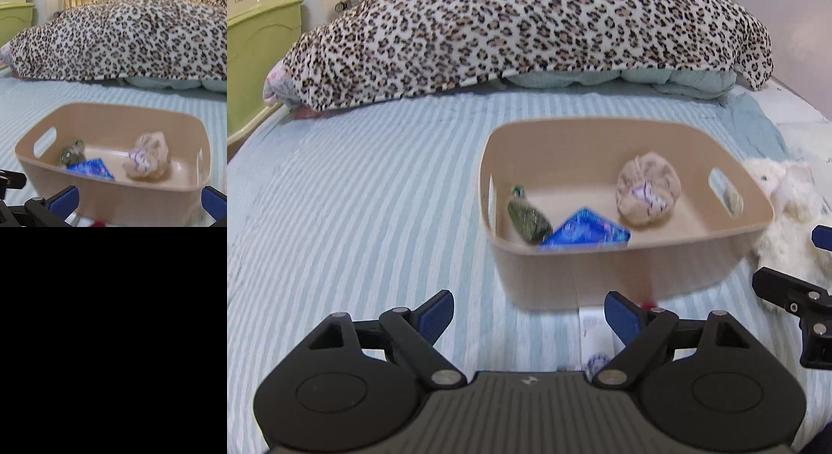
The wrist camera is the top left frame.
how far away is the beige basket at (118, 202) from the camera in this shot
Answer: 0.219 metres
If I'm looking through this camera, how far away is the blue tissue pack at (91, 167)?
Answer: 0.341 metres
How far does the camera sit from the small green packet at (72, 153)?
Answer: 0.395 metres
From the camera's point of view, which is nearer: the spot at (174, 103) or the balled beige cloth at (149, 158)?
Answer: the balled beige cloth at (149, 158)
